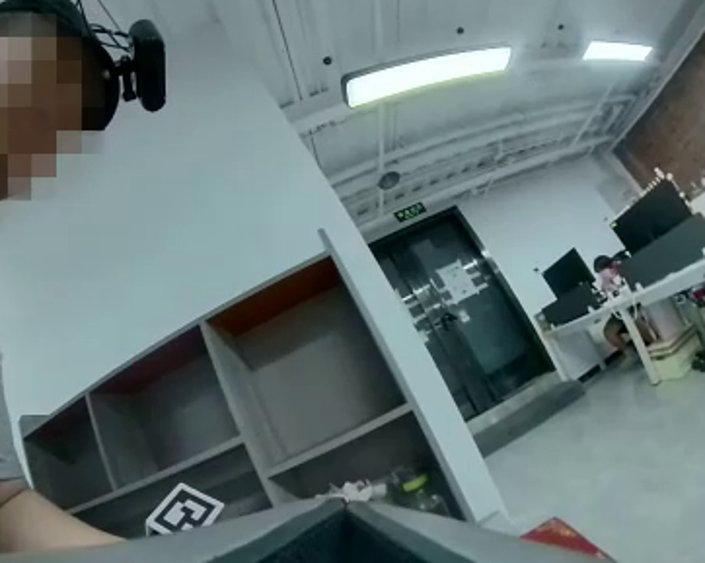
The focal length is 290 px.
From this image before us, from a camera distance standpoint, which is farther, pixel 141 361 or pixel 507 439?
pixel 507 439

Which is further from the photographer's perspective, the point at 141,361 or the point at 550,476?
the point at 550,476

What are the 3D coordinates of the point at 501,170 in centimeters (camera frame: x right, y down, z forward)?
(186.0, -146.5, 354.3)

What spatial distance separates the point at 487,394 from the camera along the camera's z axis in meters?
2.943

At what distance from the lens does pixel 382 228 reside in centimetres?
355.0

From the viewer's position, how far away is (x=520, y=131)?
3007 mm

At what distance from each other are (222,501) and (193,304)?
1.425 feet

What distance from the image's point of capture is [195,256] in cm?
67.3

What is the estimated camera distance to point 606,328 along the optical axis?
8.443ft

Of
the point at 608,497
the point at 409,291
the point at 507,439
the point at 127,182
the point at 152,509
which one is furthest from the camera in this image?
the point at 409,291

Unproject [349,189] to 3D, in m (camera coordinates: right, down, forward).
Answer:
(-0.027, -0.885, 2.869)

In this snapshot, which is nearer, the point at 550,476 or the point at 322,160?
the point at 550,476

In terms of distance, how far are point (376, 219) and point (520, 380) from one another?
248.5 centimetres

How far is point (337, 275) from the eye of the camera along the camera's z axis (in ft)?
1.862

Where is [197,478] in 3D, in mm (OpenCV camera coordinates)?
(-323, 387, 468)

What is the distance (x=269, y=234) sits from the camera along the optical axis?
0.675 metres

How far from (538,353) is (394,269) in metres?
1.988

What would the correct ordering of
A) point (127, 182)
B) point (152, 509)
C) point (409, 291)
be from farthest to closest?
point (409, 291), point (127, 182), point (152, 509)

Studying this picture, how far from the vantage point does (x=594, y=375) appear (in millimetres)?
2801

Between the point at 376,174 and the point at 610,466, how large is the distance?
2978mm

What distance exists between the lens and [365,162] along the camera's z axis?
8.976ft

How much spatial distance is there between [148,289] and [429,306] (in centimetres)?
308.5

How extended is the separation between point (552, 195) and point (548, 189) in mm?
102
